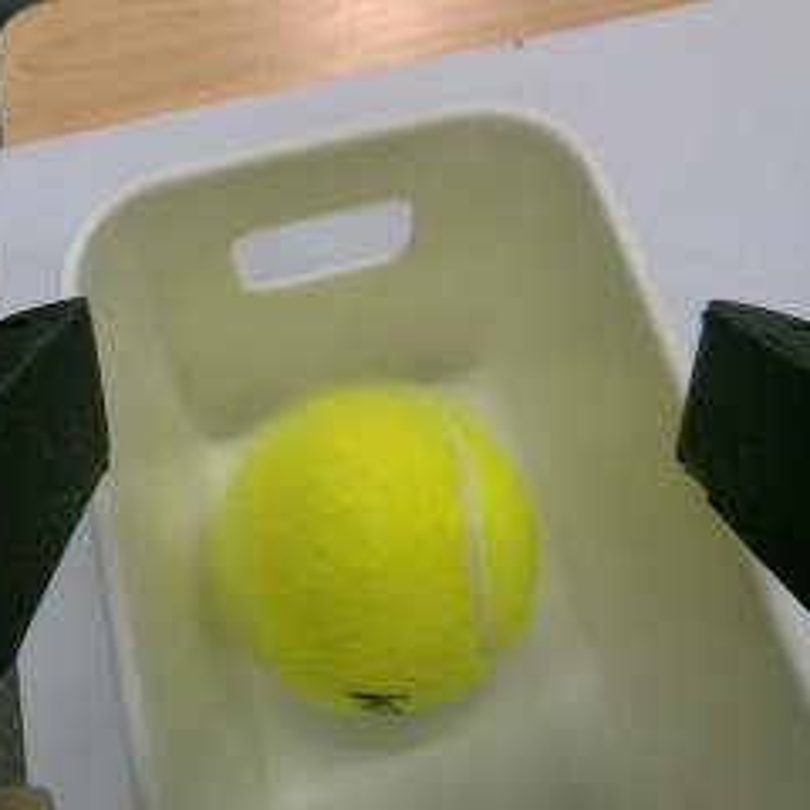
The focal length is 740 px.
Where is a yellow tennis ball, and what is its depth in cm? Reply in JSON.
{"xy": [376, 548], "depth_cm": 14.3}
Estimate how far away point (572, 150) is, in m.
0.136
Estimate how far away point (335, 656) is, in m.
0.148
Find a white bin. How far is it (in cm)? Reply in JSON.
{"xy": [342, 143], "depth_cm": 14.5}
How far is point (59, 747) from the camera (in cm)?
19.3
